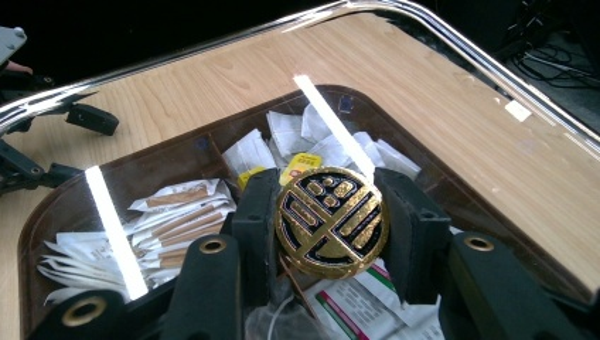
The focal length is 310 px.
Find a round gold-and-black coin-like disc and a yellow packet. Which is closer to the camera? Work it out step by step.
Round gold-and-black coin-like disc: pixel (331, 228), depth ≈ 7.4 cm
Yellow packet: pixel (304, 160), depth ≈ 23.2 cm
Depths: 7.4 < 23.2
Closer to the camera: round gold-and-black coin-like disc
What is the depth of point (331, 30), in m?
0.446
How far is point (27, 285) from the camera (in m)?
0.161
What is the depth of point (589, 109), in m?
1.313
